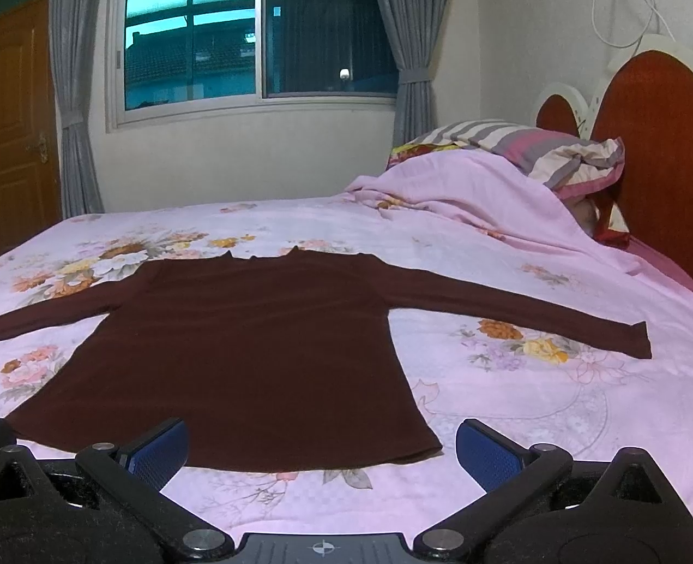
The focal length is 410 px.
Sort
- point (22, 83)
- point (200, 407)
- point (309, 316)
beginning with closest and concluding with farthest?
point (200, 407) < point (309, 316) < point (22, 83)

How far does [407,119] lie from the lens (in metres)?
1.999

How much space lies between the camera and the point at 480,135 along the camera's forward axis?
111.3 cm

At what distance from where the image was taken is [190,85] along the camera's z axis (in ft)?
6.451

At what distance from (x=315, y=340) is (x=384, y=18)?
6.641 feet

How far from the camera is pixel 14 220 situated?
1921 mm

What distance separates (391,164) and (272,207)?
0.438m

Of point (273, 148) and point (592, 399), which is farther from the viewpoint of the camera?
point (273, 148)

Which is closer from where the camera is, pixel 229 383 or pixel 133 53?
pixel 229 383

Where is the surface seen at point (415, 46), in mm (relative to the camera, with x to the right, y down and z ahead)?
(372, -1249, 1878)

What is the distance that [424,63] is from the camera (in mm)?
1920

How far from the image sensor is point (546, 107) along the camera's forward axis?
1361mm

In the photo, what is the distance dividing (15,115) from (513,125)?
2.631 meters

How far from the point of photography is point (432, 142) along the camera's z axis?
51.64 inches

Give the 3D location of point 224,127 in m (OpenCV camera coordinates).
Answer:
(-0.637, -0.837, 2.008)

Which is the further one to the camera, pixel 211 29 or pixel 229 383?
pixel 211 29

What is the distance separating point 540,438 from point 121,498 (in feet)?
1.179

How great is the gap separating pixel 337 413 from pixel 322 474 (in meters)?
0.074

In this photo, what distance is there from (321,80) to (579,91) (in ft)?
4.409

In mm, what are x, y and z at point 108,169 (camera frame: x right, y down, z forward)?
(-1321, -668, 1964)

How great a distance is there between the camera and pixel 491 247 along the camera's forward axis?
0.873 metres

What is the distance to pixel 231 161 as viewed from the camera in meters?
2.067

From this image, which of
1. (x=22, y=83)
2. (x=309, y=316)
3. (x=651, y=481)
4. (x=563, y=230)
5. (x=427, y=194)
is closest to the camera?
(x=651, y=481)
